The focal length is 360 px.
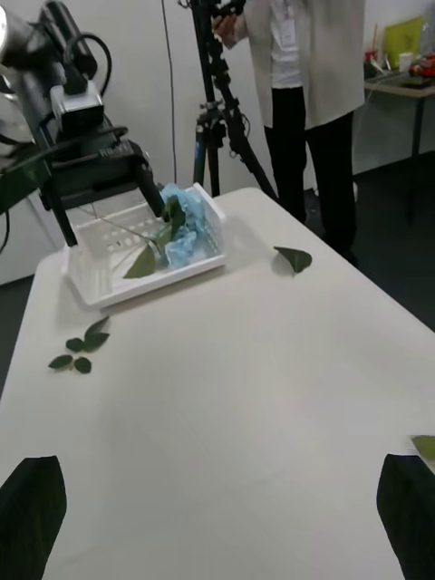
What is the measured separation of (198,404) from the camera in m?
0.547

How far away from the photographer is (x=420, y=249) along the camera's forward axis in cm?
187.1

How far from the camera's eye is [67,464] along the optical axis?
0.517 meters

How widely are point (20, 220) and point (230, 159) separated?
151.9cm

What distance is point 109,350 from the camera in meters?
0.694

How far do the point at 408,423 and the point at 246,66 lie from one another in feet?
7.675

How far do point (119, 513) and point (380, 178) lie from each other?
2.786m

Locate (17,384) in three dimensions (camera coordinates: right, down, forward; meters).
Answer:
(-0.375, 0.180, 0.679)

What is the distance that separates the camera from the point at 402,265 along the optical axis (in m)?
1.816

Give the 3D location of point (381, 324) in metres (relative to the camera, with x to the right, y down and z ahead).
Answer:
(0.276, 0.055, 0.584)

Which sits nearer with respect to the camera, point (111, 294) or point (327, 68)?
point (111, 294)

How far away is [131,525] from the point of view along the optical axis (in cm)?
42.9

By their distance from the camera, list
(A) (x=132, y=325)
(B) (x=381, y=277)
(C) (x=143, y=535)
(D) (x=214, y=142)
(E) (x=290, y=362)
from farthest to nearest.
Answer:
(B) (x=381, y=277), (D) (x=214, y=142), (A) (x=132, y=325), (E) (x=290, y=362), (C) (x=143, y=535)

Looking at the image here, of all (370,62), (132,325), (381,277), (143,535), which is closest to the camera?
(143,535)

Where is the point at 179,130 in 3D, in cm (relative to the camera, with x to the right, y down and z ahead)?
(-21.8, -106.5, 234.3)

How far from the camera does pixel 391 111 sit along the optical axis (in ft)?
8.105

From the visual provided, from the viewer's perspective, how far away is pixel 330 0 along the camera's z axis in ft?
4.055

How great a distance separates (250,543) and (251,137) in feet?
8.050

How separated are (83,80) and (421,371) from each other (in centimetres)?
55.6

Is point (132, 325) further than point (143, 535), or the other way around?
point (132, 325)

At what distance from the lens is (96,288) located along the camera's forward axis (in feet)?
2.833

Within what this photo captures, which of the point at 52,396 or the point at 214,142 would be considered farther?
the point at 214,142

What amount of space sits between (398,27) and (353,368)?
237.9 centimetres
